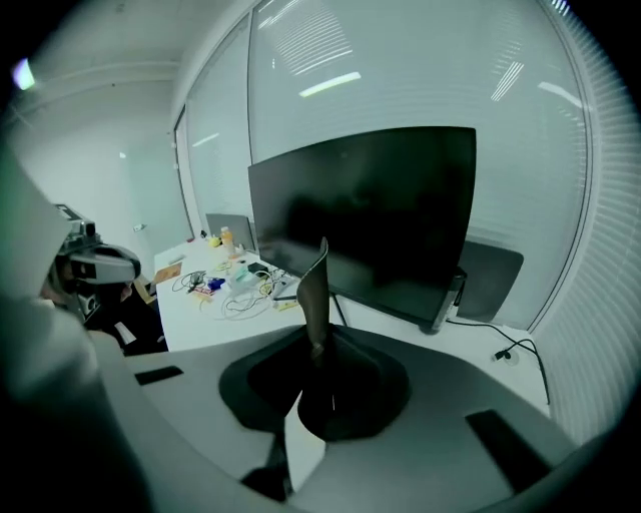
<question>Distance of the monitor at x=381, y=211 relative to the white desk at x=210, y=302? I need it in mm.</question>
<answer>667 mm</answer>
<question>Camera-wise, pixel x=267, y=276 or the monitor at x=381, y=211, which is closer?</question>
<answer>the monitor at x=381, y=211</answer>
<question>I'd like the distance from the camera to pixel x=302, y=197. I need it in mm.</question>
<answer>357 mm</answer>
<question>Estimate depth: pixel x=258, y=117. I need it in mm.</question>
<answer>535 mm</answer>
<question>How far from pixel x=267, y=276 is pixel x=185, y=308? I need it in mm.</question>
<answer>378 mm</answer>
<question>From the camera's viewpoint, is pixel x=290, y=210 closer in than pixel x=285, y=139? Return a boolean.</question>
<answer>true</answer>
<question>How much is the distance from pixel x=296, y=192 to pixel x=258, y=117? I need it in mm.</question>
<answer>559 mm</answer>
